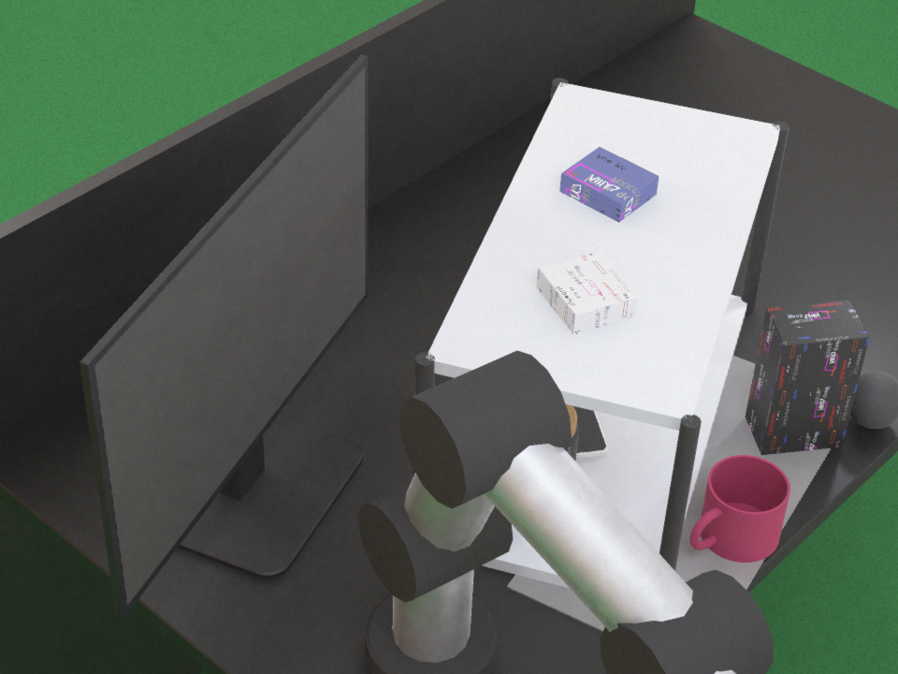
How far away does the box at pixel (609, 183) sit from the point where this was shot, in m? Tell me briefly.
The depth is 1.89 metres.
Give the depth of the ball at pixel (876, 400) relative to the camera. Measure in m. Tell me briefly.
I'd say 2.01 metres.
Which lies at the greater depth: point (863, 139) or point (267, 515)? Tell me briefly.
Point (863, 139) is deeper.
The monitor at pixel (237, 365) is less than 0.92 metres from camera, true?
No.
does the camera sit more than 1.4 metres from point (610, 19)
Yes.
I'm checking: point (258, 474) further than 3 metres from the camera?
No.
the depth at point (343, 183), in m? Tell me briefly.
Somewhere near 1.91 metres.
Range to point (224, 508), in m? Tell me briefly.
Around 1.92 metres.
